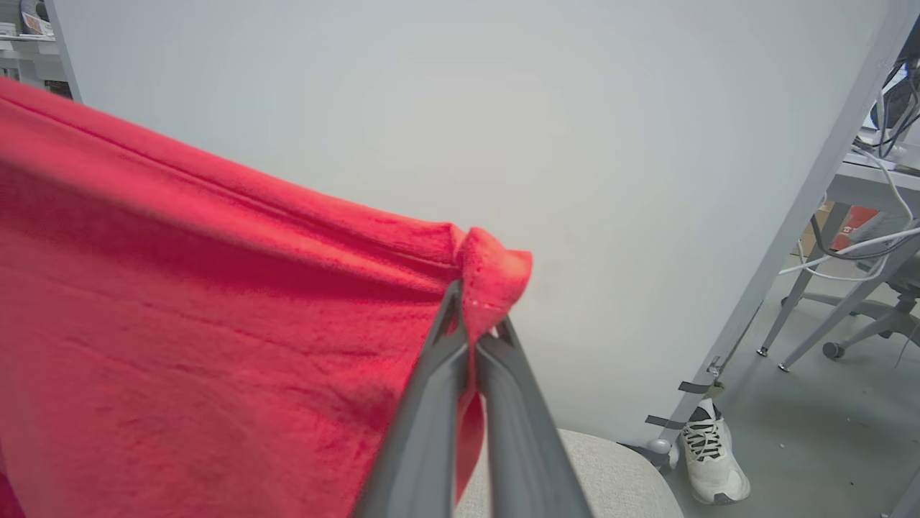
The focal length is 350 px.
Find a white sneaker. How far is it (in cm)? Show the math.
Pixel: (720, 483)
Opposite edges: (687, 463), (731, 446)
Size in the image = sqrt((731 - 687)^2 + (463 - 446)^2) = 47 px
Real size ≈ 10.2 cm
Distance = focal length * real size / size in the image = 350 * 10.2 / 47 = 76.0 cm
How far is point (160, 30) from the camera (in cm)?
52.0
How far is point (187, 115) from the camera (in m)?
0.58
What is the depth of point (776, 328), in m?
1.34
